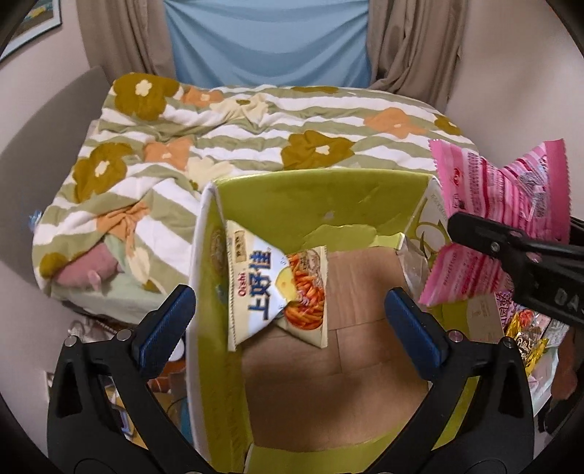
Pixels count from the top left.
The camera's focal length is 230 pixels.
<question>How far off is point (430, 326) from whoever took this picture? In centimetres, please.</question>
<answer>7.0</answer>
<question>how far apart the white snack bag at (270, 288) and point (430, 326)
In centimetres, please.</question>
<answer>13.6</answer>
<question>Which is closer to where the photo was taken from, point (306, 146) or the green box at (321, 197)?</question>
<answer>green box at (321, 197)</answer>
